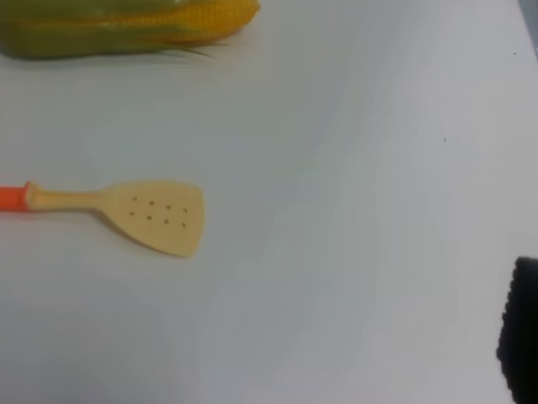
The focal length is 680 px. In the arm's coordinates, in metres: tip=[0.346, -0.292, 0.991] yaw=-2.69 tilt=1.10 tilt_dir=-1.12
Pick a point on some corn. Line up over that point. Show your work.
Corn: pixel (116, 17)
Going straight down, the gripper lands: below the image
Gap right in the image ≈ -0.069 m
Gap up in the image ≈ 0.314 m
Image right, in the arm's axes = (cos(yaw), sin(yaw)) = (cos(-2.69), sin(-2.69)) = (-0.900, -0.436)
Image up, in the arm's axes = (-sin(yaw), cos(yaw)) = (0.436, -0.900)
Move = gap right * image right + gap up * image up = -0.069 * (-0.900, -0.436) + 0.314 * (0.436, -0.900) = (0.199, -0.253) m
New position = tip + move = (0.346, -0.292) + (0.199, -0.253) = (0.545, -0.545) m
Distance to move = sqrt(0.199^2 + (-0.253)^2) = 0.322 m
Lined up before moving (within 0.02 m)? 0.322 >= 0.02, so no
